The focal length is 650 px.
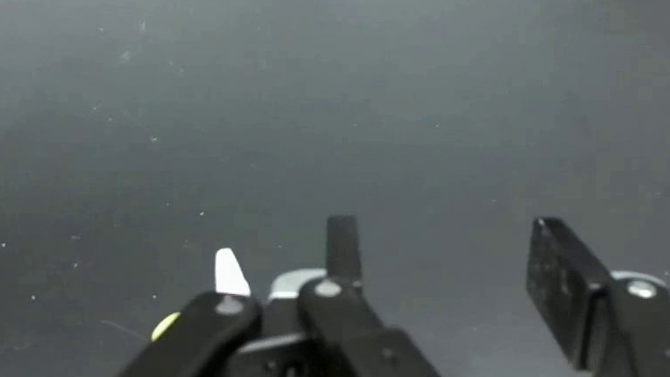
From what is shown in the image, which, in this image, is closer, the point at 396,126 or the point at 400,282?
the point at 400,282

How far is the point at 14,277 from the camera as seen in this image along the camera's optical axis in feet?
1.014

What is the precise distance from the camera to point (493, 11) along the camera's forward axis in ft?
1.377

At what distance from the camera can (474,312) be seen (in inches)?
12.01

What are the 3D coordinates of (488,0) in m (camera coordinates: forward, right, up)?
(0.426, 0.101, 0.124)

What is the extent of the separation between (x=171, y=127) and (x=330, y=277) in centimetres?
25.4

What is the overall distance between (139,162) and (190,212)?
4.4 centimetres

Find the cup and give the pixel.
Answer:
(165, 326)

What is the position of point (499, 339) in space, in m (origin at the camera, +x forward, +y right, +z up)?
(0.298, 0.075, -0.069)

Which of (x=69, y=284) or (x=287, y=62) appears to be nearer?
(x=69, y=284)

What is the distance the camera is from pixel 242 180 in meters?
0.343

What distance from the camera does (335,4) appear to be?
16.56 inches

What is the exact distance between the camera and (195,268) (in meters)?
0.314

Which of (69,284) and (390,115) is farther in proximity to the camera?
(390,115)

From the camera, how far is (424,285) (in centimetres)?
31.2

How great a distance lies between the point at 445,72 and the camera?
15.32 inches

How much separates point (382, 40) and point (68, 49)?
0.634ft

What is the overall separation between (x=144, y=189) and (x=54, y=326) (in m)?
0.081
